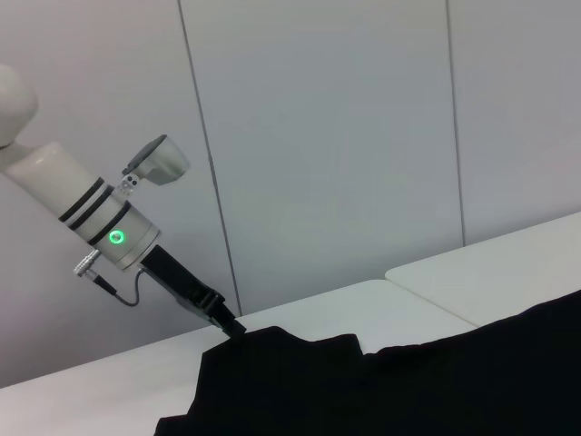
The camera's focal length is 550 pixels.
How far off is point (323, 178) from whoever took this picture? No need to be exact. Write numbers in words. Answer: eight hundred thirty-three millimetres
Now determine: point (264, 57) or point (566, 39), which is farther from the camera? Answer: point (566, 39)
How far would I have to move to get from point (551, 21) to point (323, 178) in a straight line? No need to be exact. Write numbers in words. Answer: four hundred thirty-seven millimetres
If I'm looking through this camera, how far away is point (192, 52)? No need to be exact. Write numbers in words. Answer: seven hundred forty-one millimetres
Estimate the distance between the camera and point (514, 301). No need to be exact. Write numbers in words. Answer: six hundred eighty-one millimetres
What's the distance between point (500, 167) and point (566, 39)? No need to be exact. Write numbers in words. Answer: two hundred twenty-five millimetres
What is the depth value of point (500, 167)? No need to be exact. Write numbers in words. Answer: nine hundred nine millimetres
